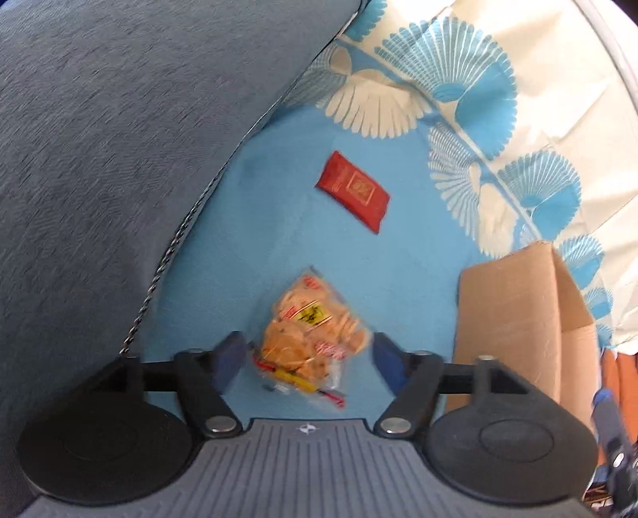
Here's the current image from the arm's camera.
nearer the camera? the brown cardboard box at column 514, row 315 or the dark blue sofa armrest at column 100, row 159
dark blue sofa armrest

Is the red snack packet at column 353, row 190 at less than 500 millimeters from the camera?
Yes.

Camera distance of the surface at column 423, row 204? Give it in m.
0.354

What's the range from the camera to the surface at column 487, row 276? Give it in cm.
30.7

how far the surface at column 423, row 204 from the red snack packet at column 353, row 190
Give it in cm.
12.2

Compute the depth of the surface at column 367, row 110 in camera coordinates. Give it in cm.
32.2

